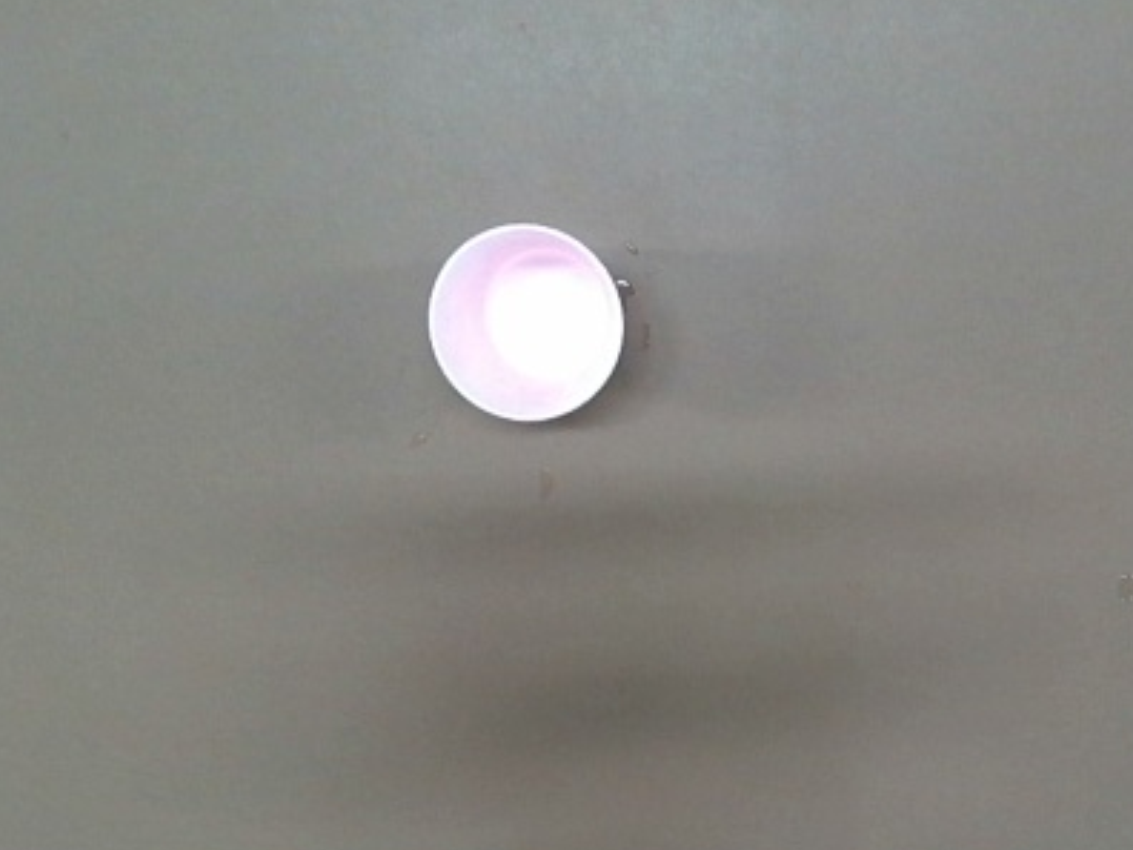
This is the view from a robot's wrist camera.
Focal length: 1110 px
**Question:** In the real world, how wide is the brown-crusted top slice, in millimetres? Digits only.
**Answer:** Not in this picture.

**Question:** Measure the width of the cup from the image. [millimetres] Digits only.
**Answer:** 77

